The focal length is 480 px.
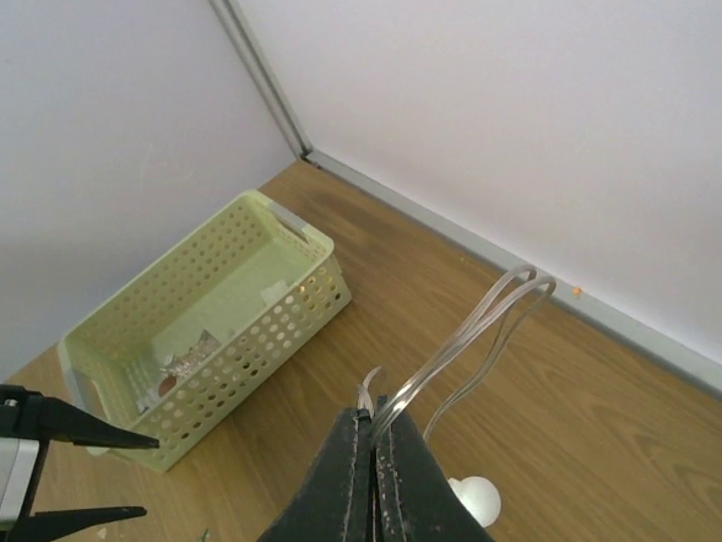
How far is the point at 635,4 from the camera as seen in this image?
0.780ft

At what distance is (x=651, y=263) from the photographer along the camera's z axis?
1.193 feet

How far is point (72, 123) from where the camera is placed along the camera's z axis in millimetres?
651

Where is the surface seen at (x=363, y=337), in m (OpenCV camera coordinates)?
(0.003, 0.070, 0.508)

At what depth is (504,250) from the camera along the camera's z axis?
1.754 ft

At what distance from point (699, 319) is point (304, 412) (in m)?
0.35

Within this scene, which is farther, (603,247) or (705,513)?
(603,247)

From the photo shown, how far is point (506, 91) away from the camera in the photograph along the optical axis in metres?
0.36

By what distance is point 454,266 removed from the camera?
526 mm

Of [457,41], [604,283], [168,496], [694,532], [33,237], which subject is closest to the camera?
[694,532]

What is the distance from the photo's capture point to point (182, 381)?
44.3 cm

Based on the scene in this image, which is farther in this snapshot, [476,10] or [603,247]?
[603,247]

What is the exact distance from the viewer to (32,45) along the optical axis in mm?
591

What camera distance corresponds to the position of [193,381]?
453 mm

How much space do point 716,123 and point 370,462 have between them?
27.7cm

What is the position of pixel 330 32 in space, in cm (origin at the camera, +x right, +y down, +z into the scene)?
(-3.3, -25.7, 51.4)

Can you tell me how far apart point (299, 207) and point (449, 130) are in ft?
1.00

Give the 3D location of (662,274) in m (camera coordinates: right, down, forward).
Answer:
(0.232, 0.002, 0.362)

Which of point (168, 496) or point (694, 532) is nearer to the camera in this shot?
point (694, 532)

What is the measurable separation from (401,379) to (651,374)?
0.21m

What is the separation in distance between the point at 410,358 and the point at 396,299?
0.257 ft

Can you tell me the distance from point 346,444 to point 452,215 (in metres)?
0.53

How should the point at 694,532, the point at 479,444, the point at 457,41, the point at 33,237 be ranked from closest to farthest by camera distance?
the point at 694,532
the point at 457,41
the point at 479,444
the point at 33,237
